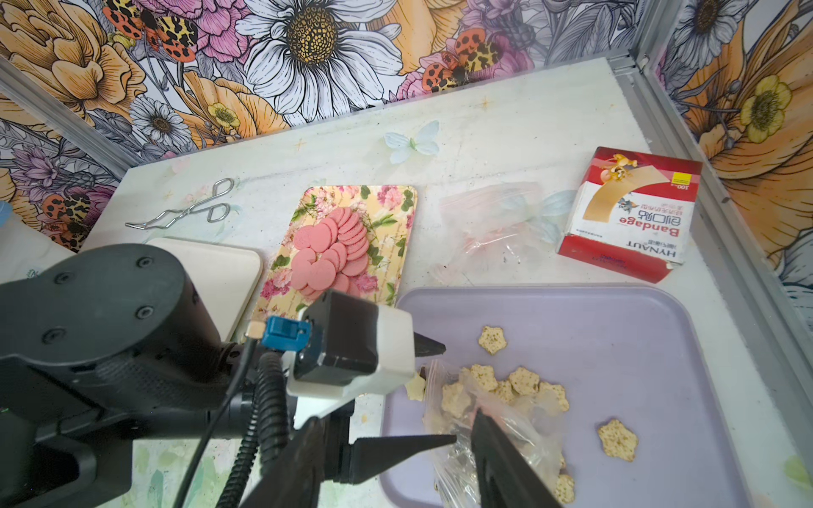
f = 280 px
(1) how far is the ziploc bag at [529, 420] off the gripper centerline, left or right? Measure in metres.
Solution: 0.128 meters right
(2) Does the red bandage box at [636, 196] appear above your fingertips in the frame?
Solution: Yep
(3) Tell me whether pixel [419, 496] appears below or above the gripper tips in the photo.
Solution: Below
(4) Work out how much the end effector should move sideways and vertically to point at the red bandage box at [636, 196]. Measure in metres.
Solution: 0.268 meters right, then 0.009 meters up
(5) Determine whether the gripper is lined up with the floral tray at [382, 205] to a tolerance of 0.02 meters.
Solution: Nope
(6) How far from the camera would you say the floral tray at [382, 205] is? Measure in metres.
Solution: Approx. 0.457 meters
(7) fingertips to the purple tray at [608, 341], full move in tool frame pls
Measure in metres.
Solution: 0.219 meters right, then 0.113 meters down, then 0.175 meters forward
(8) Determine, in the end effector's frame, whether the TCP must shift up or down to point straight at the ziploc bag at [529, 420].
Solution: Down
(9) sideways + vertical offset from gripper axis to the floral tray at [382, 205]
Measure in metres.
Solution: 0.031 meters left, then 0.036 meters down
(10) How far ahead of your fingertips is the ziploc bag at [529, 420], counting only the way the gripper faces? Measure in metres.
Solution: Approx. 0.128 meters
